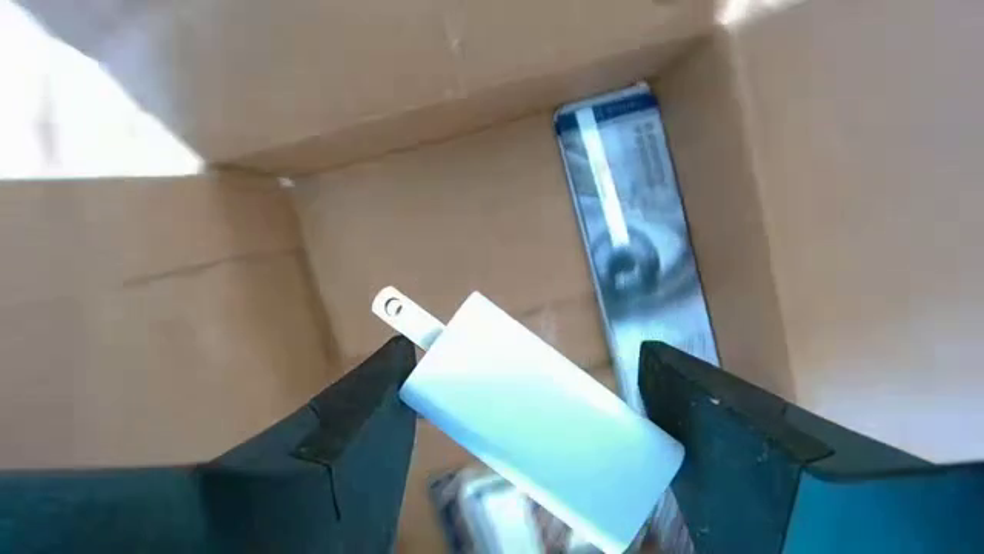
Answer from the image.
<question>For a loop over y counting up from 0 in top-left-origin pixel coordinates, which is reached first, the white charger or the blue packet located at (631, 231)?</question>
<answer>The blue packet</answer>
<question>With depth measured from the camera, does `depth(the blue packet located at (631, 231)) < depth(the white charger)` hold?</question>
<answer>No</answer>
